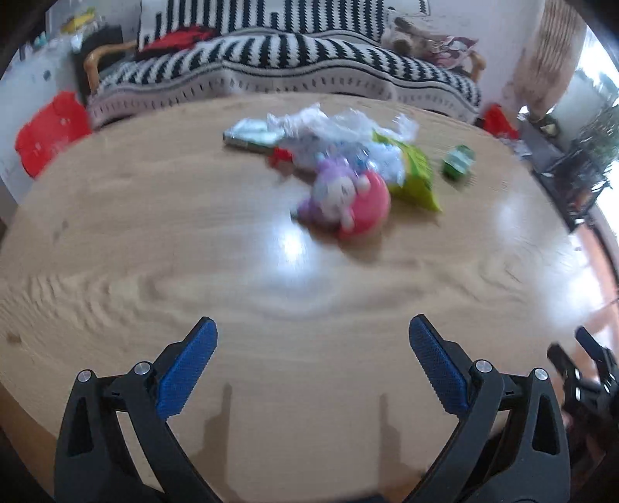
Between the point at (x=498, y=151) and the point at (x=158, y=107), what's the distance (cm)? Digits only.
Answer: 101.3
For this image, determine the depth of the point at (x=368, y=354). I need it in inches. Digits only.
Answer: 6.1
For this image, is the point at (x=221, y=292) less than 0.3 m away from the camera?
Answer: yes
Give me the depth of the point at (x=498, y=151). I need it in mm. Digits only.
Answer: 378
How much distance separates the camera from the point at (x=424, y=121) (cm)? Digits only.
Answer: 37.1
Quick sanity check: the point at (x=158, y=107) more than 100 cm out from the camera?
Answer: no
